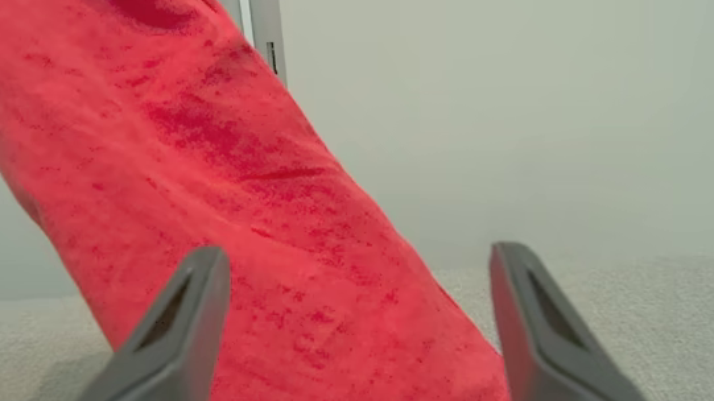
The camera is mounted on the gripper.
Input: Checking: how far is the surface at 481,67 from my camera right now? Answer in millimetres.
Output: Approx. 709 mm.
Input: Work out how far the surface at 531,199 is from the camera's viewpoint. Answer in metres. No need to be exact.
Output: Approx. 0.76 m.
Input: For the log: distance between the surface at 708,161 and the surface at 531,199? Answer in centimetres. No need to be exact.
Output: Approx. 20 cm.
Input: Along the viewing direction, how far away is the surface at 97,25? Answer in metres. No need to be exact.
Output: Approx. 0.19 m.
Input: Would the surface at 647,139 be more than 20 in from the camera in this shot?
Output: Yes.
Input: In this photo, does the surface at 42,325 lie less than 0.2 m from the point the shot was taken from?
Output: No.
